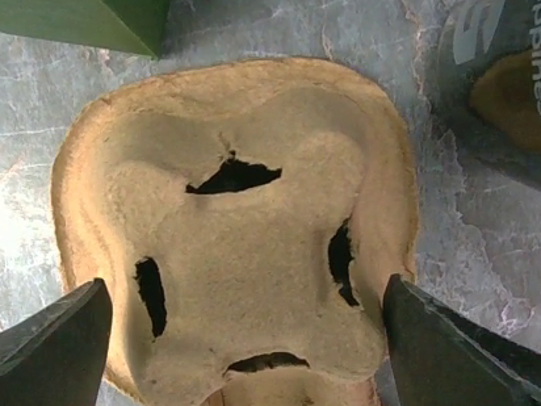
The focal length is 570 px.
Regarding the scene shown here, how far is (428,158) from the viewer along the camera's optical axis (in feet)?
0.58

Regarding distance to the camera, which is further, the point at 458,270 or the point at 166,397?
the point at 458,270

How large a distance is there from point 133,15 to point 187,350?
7.6cm

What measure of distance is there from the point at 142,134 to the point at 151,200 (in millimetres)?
18

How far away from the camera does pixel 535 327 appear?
0.19 metres

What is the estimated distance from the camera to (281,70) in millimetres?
163

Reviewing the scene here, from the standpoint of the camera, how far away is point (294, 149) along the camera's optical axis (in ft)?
0.41

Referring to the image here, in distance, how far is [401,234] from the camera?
16.6 centimetres

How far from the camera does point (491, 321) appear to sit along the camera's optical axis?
187mm

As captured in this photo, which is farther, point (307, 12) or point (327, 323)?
point (307, 12)

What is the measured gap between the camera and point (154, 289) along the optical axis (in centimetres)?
13.0

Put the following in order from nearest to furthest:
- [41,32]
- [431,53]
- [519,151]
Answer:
1. [519,151]
2. [41,32]
3. [431,53]

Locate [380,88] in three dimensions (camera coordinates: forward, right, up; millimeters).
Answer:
(169, 32, 33)

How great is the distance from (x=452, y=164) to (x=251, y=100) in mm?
68

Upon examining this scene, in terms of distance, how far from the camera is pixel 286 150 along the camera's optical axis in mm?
127

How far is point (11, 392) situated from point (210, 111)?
0.09 metres

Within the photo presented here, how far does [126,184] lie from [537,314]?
0.14 m

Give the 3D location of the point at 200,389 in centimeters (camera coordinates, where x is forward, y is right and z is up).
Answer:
(12.8, -1.6, -4.3)

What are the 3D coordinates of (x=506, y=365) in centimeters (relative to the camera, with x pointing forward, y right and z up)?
(8.8, 3.7, -2.5)

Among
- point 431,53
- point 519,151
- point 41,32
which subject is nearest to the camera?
point 519,151

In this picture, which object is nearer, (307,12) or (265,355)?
(265,355)

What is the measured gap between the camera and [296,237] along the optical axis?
12.5 centimetres

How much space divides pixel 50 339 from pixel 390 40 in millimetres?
126
